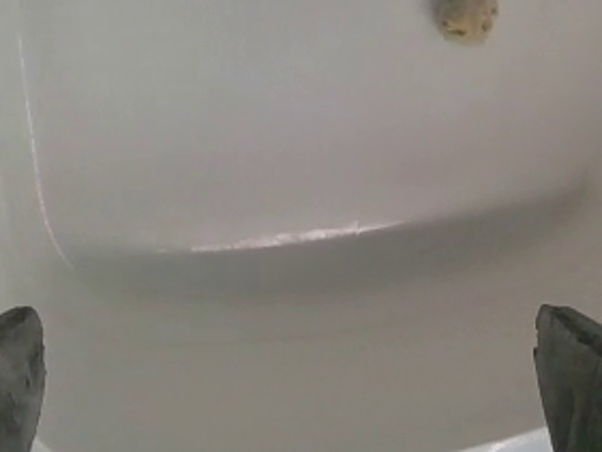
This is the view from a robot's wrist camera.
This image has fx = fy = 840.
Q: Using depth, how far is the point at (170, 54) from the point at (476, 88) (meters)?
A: That's roughly 0.135 m.
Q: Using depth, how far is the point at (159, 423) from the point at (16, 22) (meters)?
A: That's roughly 0.145 m.
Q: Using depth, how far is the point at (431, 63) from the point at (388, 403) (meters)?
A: That's roughly 0.140 m.
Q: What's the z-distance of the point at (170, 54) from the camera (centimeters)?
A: It's about 30.0 cm away.
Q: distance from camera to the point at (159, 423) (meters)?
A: 0.295 m.
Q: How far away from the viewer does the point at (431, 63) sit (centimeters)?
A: About 34.3 cm.
